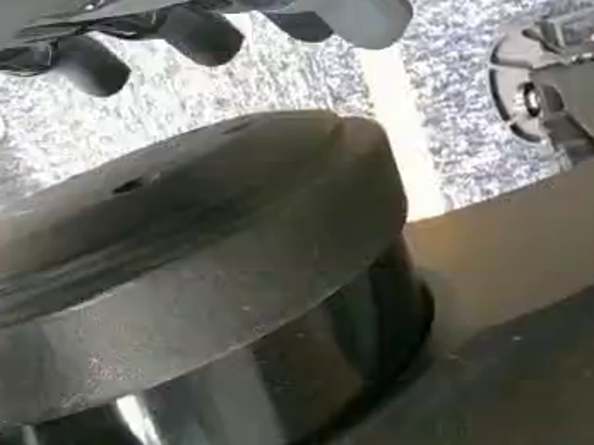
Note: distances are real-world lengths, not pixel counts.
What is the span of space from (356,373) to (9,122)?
1.27m

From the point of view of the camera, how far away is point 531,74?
58.5 cm

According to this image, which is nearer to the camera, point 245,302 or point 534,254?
point 245,302

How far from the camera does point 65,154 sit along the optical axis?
119.4cm

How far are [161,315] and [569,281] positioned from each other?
8.7cm

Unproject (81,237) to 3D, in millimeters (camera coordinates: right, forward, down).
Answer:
(-36, 118, 2)

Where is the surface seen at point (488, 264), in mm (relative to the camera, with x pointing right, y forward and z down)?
(43, 176, 10)

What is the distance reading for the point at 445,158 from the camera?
0.75 meters

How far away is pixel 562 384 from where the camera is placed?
144 millimetres

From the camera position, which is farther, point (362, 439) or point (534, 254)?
point (534, 254)

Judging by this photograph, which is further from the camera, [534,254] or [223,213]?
[534,254]

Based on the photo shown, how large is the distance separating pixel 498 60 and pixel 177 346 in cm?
60.1

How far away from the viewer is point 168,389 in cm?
11.3

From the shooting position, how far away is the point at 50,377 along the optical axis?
0.11m

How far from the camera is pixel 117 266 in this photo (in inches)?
4.34

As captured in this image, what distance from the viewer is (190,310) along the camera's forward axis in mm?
110

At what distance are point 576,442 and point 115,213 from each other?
0.316ft

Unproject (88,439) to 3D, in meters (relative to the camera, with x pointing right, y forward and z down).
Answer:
(-0.034, 0.115, 0.035)

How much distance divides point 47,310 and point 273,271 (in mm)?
35

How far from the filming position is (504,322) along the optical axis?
14.4 centimetres

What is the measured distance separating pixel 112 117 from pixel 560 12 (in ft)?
2.17
